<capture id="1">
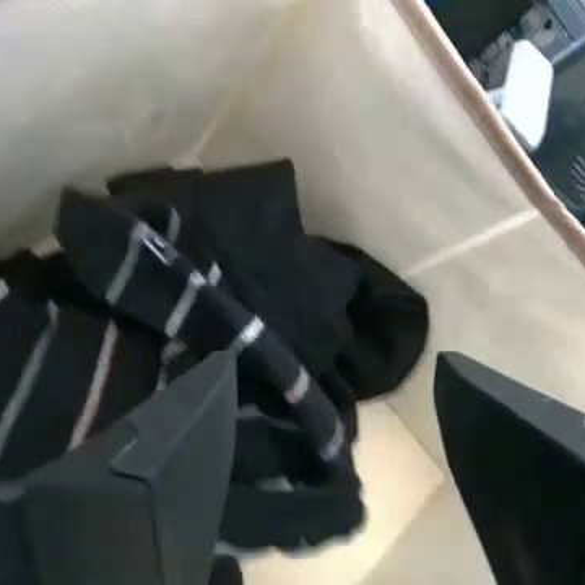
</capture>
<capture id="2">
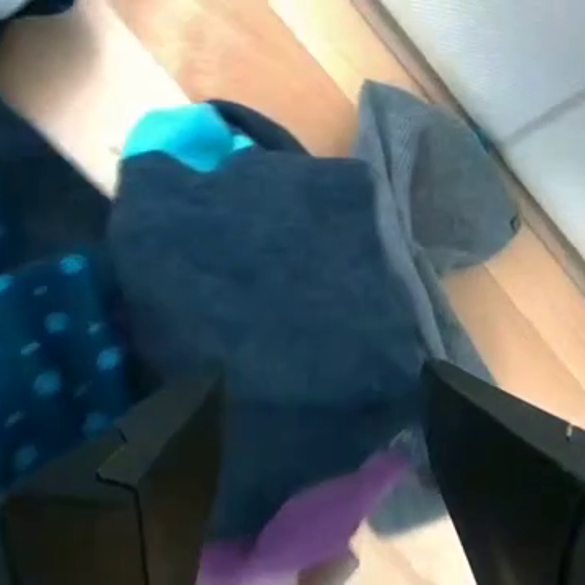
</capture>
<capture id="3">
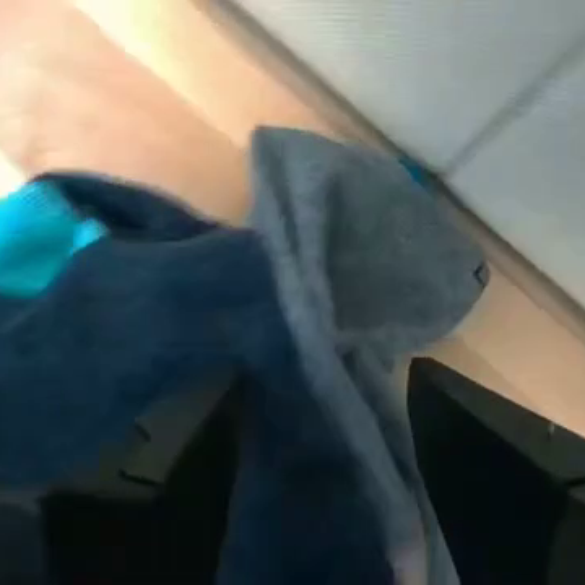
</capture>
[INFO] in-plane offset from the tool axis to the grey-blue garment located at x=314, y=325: Left by 3 mm; up by 7 mm.
